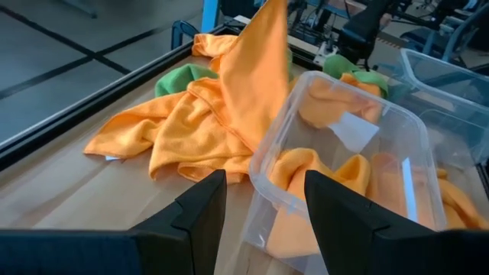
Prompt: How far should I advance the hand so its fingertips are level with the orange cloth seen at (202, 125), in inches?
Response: 11.8 inches.

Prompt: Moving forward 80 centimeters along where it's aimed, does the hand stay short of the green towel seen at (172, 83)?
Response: No.

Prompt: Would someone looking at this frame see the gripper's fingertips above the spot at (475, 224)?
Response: Yes.

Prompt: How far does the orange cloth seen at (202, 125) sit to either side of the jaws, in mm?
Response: Left by 84 millimeters.

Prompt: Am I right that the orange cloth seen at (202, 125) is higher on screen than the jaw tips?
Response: Yes.

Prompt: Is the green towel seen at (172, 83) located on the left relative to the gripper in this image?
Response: Yes.

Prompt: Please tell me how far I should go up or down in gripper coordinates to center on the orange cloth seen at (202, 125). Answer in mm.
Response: Down by 64 millimeters.

